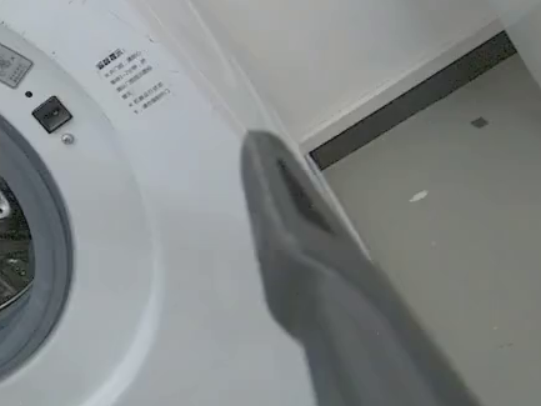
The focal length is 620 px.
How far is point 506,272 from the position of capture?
76.1 centimetres

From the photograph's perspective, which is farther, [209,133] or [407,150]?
[407,150]

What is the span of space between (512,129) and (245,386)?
546 millimetres

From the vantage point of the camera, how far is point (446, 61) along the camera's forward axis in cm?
99.3

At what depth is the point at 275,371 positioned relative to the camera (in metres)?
0.556

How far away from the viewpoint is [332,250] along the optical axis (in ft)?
0.296

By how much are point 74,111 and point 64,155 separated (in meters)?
0.038

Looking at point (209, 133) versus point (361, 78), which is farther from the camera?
point (361, 78)

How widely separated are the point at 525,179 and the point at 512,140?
0.258 ft

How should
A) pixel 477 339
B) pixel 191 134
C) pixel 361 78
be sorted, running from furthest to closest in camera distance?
pixel 361 78
pixel 477 339
pixel 191 134

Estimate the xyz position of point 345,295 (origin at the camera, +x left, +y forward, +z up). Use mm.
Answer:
(-9, 84, -11)

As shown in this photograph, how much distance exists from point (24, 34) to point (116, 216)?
16.3 centimetres

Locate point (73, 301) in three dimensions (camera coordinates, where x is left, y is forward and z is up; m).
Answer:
(0.163, 0.507, -0.085)

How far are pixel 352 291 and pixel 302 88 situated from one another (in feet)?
2.981

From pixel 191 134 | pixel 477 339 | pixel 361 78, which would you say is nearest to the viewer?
pixel 191 134

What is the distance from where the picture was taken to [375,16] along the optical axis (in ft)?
3.060

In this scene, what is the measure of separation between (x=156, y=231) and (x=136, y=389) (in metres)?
0.160

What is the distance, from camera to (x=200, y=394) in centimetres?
55.7

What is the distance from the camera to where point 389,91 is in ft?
3.273

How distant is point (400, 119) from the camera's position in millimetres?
1029

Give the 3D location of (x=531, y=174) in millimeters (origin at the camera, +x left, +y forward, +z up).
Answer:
(-305, 837, 39)

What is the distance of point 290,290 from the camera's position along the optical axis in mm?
93

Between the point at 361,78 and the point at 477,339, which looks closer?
the point at 477,339
